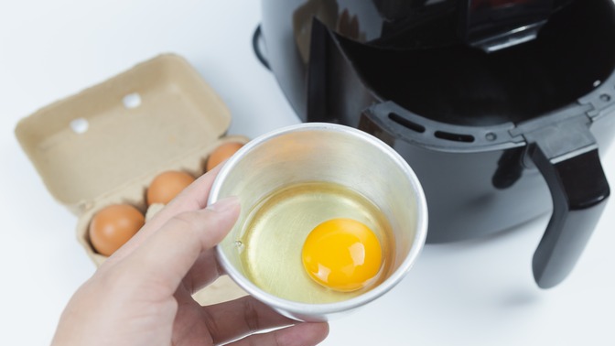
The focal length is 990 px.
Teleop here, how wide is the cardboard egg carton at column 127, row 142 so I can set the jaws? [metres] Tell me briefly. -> About 0.16 m.
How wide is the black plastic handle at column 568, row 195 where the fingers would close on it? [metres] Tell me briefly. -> About 0.04 m, judging by the image.
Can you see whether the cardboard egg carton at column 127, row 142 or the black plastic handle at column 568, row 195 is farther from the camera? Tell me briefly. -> The cardboard egg carton sits farther back.
